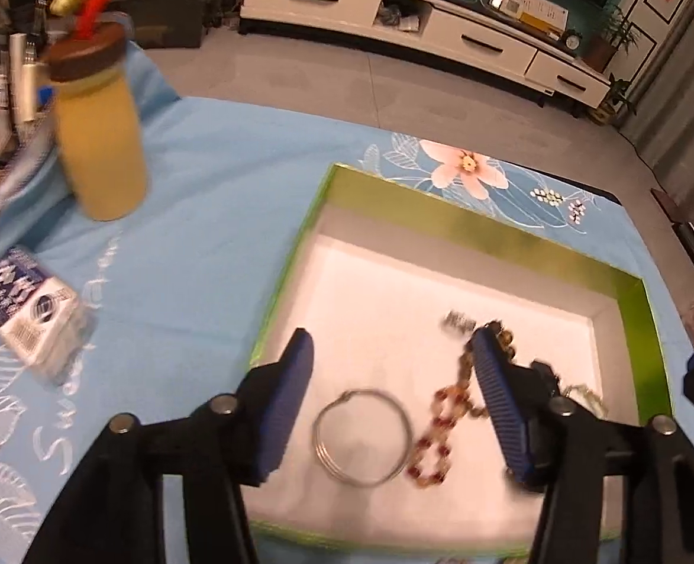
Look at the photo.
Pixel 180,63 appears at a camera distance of 1119 millimeters.
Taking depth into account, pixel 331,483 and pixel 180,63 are 1478 millimeters apart.
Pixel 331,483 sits 185 millimeters from the camera.
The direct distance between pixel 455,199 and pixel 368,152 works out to 99 millimeters.
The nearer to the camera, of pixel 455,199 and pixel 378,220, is pixel 378,220.
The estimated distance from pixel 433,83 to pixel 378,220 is 1518 millimeters.
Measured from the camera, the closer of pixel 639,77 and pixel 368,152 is pixel 368,152.
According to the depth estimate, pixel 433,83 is 1448 millimeters from the camera.
